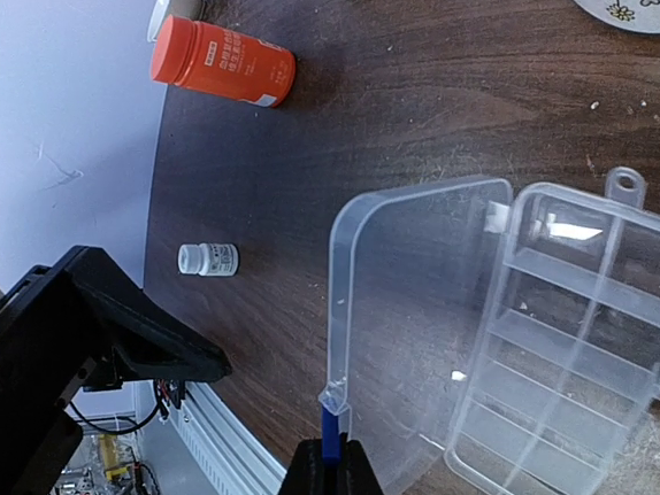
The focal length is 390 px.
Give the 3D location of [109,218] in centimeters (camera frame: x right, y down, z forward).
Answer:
(-39.7, -5.2, 62.7)

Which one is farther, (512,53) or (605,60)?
(512,53)

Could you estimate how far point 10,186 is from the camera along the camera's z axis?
502mm

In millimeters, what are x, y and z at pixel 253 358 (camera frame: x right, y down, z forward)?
(-66, 97, 325)

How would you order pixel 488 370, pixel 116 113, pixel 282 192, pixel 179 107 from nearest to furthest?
pixel 488 370
pixel 282 192
pixel 179 107
pixel 116 113

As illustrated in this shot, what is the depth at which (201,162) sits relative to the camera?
0.436 metres

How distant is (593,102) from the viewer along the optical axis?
12.8cm

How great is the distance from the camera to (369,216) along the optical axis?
0.104 metres

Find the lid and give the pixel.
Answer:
(411, 319)

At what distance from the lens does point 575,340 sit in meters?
0.132

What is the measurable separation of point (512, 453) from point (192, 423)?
0.402m

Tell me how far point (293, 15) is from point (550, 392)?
336mm

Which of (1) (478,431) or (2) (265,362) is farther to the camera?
(2) (265,362)

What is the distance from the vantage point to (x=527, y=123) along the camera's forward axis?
0.153m

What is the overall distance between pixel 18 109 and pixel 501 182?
2.356 feet

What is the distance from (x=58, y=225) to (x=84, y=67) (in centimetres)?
28.7

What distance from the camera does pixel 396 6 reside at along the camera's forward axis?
0.695 feet

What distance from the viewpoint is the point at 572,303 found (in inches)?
5.29
